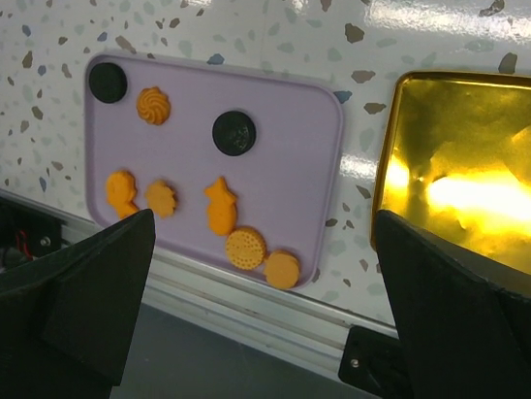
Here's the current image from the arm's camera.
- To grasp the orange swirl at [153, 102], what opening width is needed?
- 3.8 cm
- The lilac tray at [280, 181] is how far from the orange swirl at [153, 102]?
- 16.3 cm
